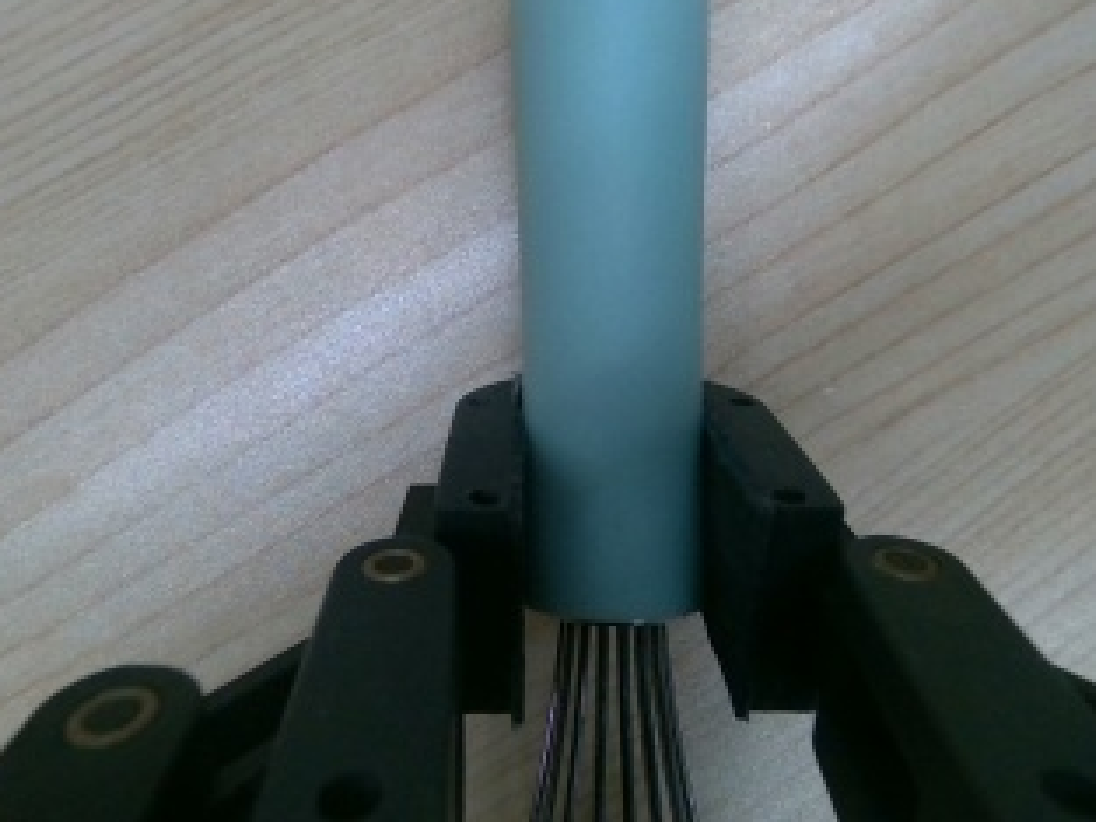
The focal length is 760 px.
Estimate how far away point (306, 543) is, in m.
0.113
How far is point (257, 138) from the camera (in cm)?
11.1
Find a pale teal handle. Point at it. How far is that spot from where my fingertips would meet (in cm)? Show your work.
Where the fingertips would meet: pixel (590, 452), depth ≈ 11.4 cm
Pale teal handle: pixel (611, 36), depth ≈ 7.4 cm
Ahead = object depth - fingertip depth = 7.4 - 11.4 = -4.0 cm
Right of the fingertips ≈ -0.1 cm
Down from the fingertips ≈ -4.3 cm
Straight-line distance = √(ahead² + right² + down²) = √((-4.0)² + (-0.1)² + (-4.3)²) = 5.9 cm
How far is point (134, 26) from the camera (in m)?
0.111
